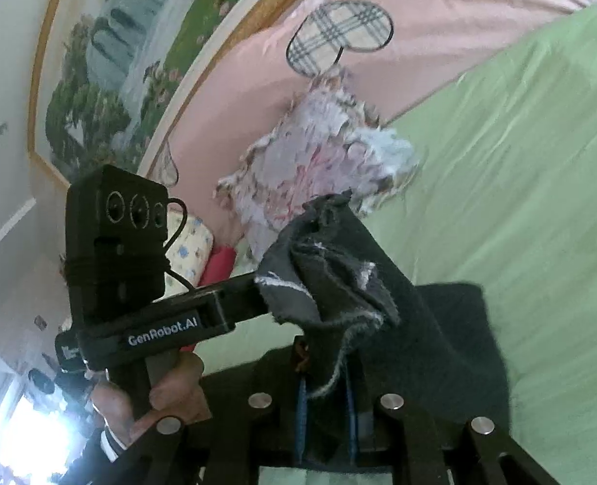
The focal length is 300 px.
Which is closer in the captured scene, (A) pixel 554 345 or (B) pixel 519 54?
(A) pixel 554 345

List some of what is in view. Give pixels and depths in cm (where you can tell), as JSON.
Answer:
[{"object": "framed landscape painting", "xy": [132, 44], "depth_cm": 77.0}, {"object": "green bedspread", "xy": [568, 214], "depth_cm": 16.3}, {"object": "flowered ruffled pillow", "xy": [321, 165], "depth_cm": 50.8}, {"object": "pink sheet", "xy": [423, 10]}, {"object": "pants", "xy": [355, 286]}]

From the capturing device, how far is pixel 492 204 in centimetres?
25.1

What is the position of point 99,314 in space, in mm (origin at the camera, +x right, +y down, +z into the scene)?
(-102, 34, 124)

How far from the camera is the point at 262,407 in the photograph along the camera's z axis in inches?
2.95

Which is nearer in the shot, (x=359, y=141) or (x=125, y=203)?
(x=125, y=203)

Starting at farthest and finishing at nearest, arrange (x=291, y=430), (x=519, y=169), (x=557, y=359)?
(x=519, y=169) > (x=557, y=359) > (x=291, y=430)

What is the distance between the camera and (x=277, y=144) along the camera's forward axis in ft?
1.84

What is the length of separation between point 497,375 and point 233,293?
0.496 ft

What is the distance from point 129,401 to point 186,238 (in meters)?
0.77

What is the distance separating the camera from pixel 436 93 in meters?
0.45

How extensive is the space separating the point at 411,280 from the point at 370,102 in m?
0.36

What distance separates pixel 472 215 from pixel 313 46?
0.44m

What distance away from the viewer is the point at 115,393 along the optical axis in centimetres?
11.8

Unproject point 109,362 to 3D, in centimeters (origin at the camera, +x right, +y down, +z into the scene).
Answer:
(-8.8, 5.2, 10.7)

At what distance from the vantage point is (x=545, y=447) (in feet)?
0.27

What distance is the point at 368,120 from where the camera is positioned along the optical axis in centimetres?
49.6

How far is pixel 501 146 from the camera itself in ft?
0.94
